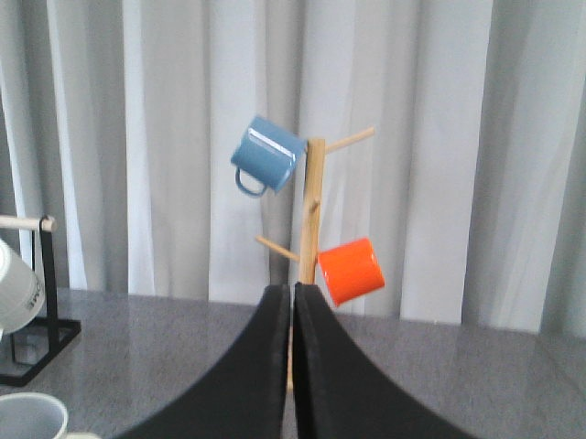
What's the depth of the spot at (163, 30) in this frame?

The depth is 66.3 centimetres.

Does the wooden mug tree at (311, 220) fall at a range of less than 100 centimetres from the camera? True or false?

true

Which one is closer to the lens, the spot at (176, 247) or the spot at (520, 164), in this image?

the spot at (520, 164)

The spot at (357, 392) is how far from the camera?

I'd say 6.8 centimetres.

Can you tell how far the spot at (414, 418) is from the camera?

I'd estimate 6.1 centimetres.

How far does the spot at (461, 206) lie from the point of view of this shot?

Depth: 66.0 centimetres.

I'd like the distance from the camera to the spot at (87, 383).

Somewhere near 53.1 centimetres.

